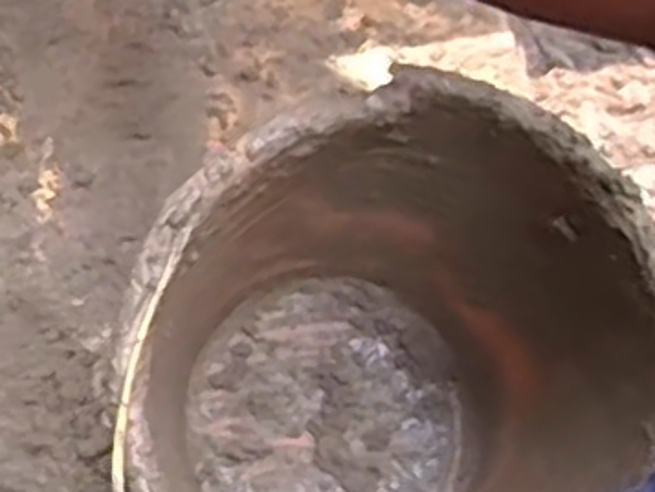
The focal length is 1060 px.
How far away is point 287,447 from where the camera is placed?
672 millimetres

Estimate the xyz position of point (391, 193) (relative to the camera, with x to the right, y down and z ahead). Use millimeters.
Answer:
(35, -30, 632)

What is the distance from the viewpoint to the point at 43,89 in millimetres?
737

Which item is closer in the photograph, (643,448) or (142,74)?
(643,448)

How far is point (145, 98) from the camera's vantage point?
0.75m

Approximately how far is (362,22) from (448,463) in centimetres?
32.5

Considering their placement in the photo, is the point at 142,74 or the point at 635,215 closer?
the point at 635,215

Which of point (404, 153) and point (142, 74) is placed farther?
point (142, 74)

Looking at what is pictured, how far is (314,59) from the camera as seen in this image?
0.79 m

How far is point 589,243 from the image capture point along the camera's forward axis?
0.58 m

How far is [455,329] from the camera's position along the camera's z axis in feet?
2.28

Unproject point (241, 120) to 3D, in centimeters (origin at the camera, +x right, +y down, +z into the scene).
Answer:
(-6.2, -8.8, 75.7)

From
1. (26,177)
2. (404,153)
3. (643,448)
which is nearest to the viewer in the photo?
(643,448)

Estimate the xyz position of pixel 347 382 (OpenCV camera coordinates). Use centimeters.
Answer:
(1.2, 8.9, 69.6)

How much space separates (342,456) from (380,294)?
0.11m

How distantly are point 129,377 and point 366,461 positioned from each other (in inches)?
9.56

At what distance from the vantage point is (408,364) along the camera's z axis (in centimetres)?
70.2

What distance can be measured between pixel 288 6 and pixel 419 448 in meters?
0.33

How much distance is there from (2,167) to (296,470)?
0.29m

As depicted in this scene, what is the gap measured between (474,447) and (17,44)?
0.42 meters

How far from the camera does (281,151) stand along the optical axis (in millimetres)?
544

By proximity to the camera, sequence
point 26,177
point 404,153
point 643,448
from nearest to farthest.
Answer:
point 643,448 → point 404,153 → point 26,177

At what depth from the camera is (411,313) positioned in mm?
706
